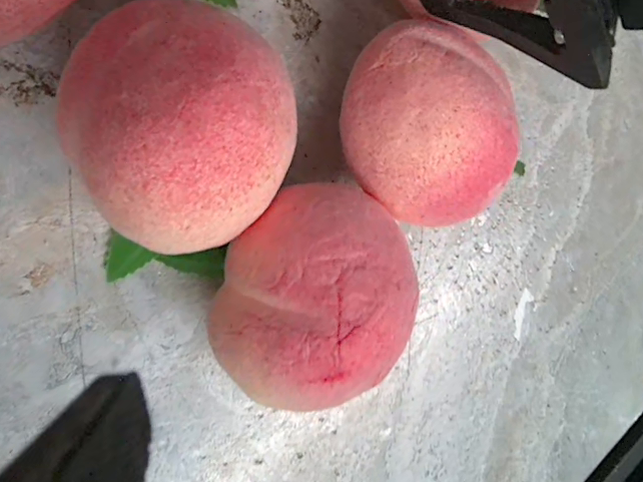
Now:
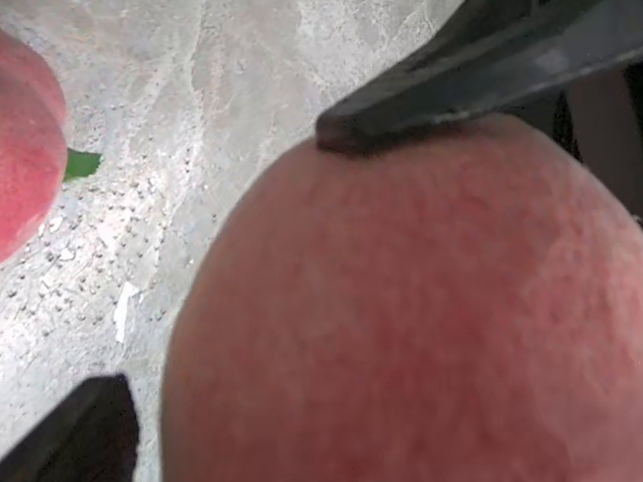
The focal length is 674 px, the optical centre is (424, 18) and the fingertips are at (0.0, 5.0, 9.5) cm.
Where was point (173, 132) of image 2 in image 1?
[570, 169]
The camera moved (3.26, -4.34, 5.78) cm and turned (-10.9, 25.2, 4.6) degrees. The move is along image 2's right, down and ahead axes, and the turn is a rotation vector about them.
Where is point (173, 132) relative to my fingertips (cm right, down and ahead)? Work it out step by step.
Match in image 1: (570, 169)
Lens distortion: small
Corrected for the turn = (570, 169) rotated by (10.9, -25.2, -4.6) degrees = (275, 37)
Disparity in x = 275 - 173 = 102 px
Pixels from centre = 275 - 424 = -149 px
Depth = (focal length * move right - pixels from centre * move ahead) / disparity = (674 * 3.26 - (-149) * 5.78) / 102 = (2197.24 - (-861.22)) / 102 = 3058.46 / 102 = 30.0 cm
Right of the camera ≈ -11.1 cm
Down from the camera ≈ 4.7 cm
From the fingertips = (right, down, depth) - fingertips = (-11.1, 4.7, 30.0) - (0.0, 5.0, 9.5) = (-11.1, -0.3, 20.5) cm
Would closing now pinch that exact spot? no
